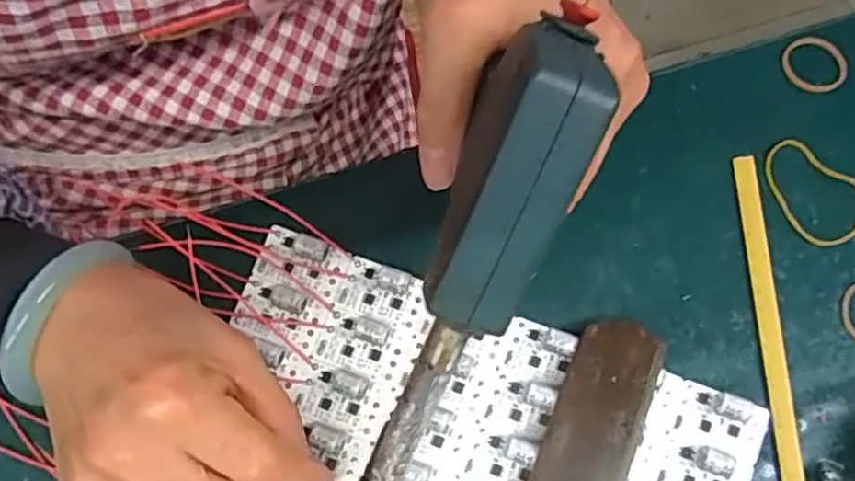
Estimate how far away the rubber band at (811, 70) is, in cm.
33.7
